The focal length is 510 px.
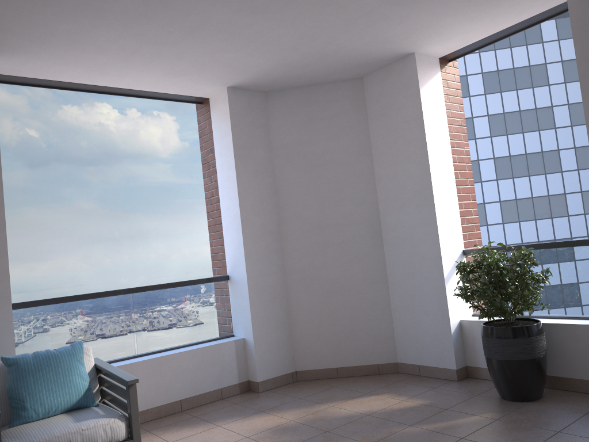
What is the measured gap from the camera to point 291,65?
14.9ft

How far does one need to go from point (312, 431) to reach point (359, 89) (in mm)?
3193

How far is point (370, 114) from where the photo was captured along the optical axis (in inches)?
197

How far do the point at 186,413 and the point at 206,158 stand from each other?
2.47 meters

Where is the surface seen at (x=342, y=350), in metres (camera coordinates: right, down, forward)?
(0.47, 1.25, 4.95)

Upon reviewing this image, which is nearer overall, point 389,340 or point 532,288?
point 532,288

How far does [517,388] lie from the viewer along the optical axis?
3636 mm

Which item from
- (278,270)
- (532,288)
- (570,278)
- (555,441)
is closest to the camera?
(555,441)

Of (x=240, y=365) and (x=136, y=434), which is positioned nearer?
(x=136, y=434)

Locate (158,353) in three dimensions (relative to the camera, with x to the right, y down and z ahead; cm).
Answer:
(-120, 117, 450)

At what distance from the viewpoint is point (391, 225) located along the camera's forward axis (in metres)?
4.86

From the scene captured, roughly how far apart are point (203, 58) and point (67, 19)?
1133 mm

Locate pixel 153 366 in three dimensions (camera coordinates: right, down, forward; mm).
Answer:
(-1187, 1221, 4287)

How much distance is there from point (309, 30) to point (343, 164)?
5.00ft

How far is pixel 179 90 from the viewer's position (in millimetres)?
4854

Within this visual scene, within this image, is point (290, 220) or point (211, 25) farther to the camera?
point (290, 220)

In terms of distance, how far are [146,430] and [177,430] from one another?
0.94ft

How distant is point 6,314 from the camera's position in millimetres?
3547

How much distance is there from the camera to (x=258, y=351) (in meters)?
4.76

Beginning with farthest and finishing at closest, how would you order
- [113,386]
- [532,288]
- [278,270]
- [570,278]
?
[278,270] → [570,278] → [532,288] → [113,386]

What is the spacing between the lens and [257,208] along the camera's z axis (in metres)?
4.95

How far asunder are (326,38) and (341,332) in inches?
106

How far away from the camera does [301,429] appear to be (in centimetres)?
361
